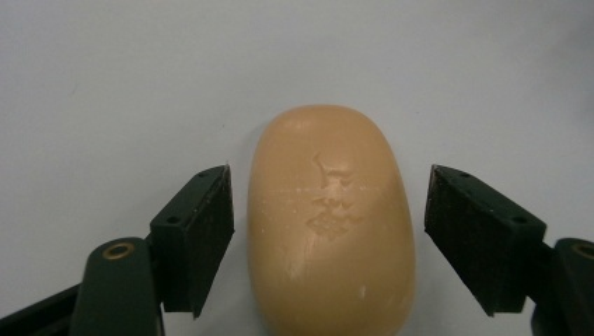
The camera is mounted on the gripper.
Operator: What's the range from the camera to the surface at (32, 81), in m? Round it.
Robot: 0.16
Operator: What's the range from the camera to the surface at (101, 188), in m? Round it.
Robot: 0.13
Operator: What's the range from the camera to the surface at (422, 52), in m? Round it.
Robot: 0.17
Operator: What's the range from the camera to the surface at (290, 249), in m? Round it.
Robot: 0.09
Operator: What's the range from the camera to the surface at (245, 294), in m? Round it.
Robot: 0.11
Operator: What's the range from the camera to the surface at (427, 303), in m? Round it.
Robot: 0.11
